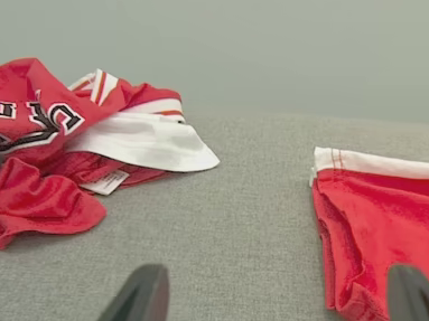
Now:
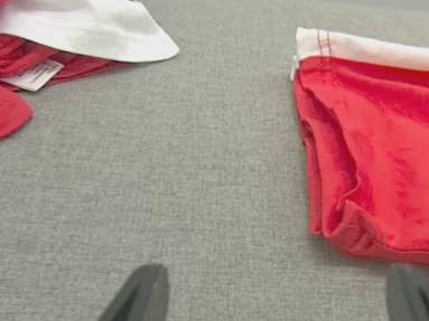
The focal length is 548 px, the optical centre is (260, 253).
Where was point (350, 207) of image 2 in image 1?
[356, 288]
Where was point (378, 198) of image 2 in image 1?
[379, 281]
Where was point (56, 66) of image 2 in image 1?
[123, 175]
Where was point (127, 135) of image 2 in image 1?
[180, 230]
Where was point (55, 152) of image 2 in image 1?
[124, 243]
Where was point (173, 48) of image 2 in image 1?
[214, 160]
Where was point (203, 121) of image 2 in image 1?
[240, 219]
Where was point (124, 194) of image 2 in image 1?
[180, 276]
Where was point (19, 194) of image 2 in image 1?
[98, 275]
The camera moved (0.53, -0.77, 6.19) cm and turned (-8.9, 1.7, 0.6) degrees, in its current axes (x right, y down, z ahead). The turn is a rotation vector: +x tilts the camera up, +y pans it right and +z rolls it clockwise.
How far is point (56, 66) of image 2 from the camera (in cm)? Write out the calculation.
In image 1: (123, 175)
Lens distortion: small
With the camera's turn undone = (123, 175) rotated by (8.9, -1.7, -0.6) degrees = (99, 86)
Parallax in x = 99 - 56 = 43 px
Pixels from centre = 99 - 260 = -161 px
Depth = (focal length * move right - pixels from centre * move ahead) / parallax = (548 * 0.53 - (-161) * 6.19) / 43 = (290.44 - (-996.59)) / 43 = 1287.03 / 43 = 29.9 cm
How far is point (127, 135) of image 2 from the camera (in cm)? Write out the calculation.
In image 1: (180, 230)
Lens distortion: small
With the camera's turn undone = (180, 230) rotated by (8.9, -1.7, -0.6) degrees = (161, 144)
Parallax in x = 161 - 127 = 34 px
Pixels from centre = 161 - 260 = -99 px
Depth = (focal length * move right - pixels from centre * move ahead) / parallax = (548 * 0.53 - (-99) * 6.19) / 34 = (290.44 - (-612.81)) / 34 = 903.25 / 34 = 26.6 cm
